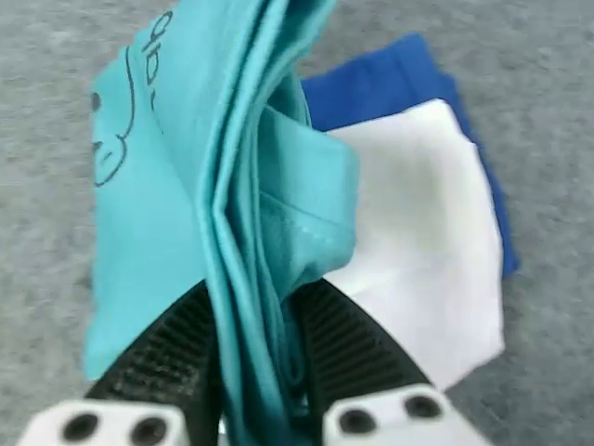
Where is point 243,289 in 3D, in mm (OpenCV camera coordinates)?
(-11, 17, 100)

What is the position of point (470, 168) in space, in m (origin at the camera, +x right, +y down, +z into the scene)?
(0.085, -0.023, 0.203)

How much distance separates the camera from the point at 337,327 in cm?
10.4

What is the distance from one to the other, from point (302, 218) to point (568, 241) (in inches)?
8.17

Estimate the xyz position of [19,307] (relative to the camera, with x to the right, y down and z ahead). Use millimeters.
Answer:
(-151, 50, 235)

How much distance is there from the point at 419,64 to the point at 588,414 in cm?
21.6

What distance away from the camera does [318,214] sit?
4.51 inches

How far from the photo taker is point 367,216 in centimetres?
20.8

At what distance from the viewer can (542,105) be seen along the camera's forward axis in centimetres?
25.8

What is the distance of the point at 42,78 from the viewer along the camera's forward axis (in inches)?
10.02

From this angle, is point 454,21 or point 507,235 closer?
point 507,235

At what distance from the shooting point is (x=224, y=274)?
10.2cm

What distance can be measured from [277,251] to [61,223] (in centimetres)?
18.0

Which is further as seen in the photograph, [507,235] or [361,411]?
[507,235]

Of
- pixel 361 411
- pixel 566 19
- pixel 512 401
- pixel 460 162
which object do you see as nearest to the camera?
pixel 361 411

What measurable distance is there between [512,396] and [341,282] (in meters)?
0.124

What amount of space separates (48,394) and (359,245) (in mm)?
184

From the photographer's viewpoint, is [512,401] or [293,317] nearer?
[293,317]

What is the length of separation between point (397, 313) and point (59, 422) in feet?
0.498

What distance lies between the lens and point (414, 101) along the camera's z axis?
0.228 metres

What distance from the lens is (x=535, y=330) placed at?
24.0 centimetres

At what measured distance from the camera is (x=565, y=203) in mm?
250

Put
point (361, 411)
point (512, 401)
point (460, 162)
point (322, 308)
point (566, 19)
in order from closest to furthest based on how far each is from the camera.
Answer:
1. point (361, 411)
2. point (322, 308)
3. point (460, 162)
4. point (512, 401)
5. point (566, 19)
